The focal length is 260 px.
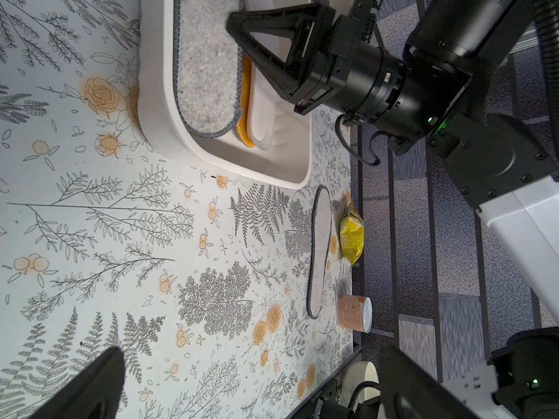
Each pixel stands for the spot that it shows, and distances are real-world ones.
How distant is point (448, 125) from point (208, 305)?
0.931ft

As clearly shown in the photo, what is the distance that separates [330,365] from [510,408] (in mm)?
331

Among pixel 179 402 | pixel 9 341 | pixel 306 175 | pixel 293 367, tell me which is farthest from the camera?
pixel 293 367

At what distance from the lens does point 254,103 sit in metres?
0.331

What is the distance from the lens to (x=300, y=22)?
8.88 inches

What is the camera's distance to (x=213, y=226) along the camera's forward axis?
1.011 ft

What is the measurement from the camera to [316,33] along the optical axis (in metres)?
0.221

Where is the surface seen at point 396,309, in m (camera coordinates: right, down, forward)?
(0.310, 0.253, 0.754)

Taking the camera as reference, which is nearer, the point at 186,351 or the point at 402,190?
the point at 186,351

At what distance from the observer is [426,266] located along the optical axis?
733 millimetres

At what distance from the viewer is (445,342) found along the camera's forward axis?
693mm

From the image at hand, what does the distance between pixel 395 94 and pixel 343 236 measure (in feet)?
1.480

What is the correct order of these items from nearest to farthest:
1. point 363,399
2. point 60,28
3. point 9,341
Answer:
point 9,341, point 60,28, point 363,399

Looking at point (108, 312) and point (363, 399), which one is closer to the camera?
point (108, 312)

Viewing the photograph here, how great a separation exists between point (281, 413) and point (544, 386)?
1.045 feet

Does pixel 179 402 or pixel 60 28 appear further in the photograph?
pixel 179 402

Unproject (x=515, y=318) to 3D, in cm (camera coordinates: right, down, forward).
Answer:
(50.7, 22.3, 63.9)

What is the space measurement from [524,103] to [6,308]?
37.49 inches

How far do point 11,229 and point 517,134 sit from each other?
35.9 cm

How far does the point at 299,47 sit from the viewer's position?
23.1 centimetres

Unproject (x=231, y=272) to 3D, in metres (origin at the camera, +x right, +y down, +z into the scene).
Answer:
(-0.063, 0.076, 0.332)

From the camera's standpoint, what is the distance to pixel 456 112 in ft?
0.756

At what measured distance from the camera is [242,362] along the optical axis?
0.343 meters
